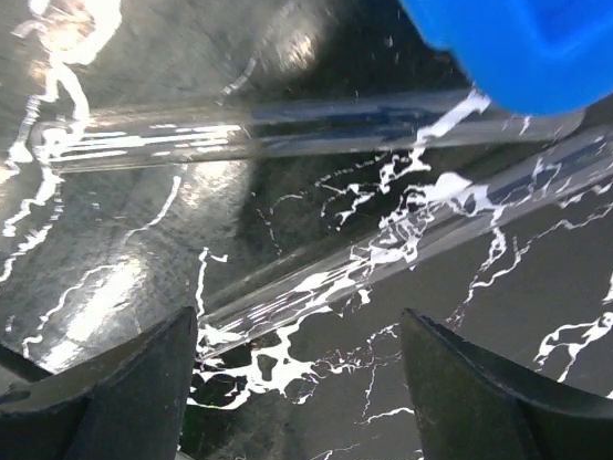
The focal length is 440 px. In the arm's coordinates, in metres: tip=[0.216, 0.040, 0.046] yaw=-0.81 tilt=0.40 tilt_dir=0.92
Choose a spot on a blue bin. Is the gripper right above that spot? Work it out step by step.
Blue bin: at (547, 50)
Going straight down, the gripper lands at: (303, 265)
Gap right in the image ≈ 0.041 m
Gap up in the image ≈ 0.084 m
Image right, in the arm's axes = (cos(yaw), sin(yaw)) = (cos(-0.81), sin(-0.81)) = (0.689, -0.724)
Image up, in the arm's axes = (-sin(yaw), cos(yaw)) = (0.724, 0.689)
Move = gap right · image right + gap up · image up = 0.041 · (0.689, -0.724) + 0.084 · (0.724, 0.689) = (0.089, 0.028) m
Goal = tip + move = (0.216, 0.040) + (0.089, 0.028) = (0.305, 0.068) m
Length of the move = √(0.089² + 0.028²) = 0.093 m
Lined up (within 0.02 m)? 0.093 ≥ 0.02, so no
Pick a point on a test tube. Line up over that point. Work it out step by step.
Test tube: at (593, 155)
Going straight down, the gripper lands at: (303, 265)
Gap right in the image ≈ 0.101 m
Gap up in the image ≈ 0.048 m
Image right, in the arm's axes = (cos(yaw), sin(yaw)) = (cos(-0.81), sin(-0.81)) = (0.689, -0.724)
Image up, in the arm's axes = (-sin(yaw), cos(yaw)) = (0.724, 0.689)
Move = gap right · image right + gap up · image up = 0.101 · (0.689, -0.724) + 0.048 · (0.724, 0.689) = (0.104, -0.040) m
Goal = tip + move = (0.216, 0.040) + (0.104, -0.040) = (0.320, 0.000) m
Length of the move = √(0.104² + (-0.040)²) = 0.111 m
Lined up already (within 0.02 m)? 0.111 ≥ 0.02, so no
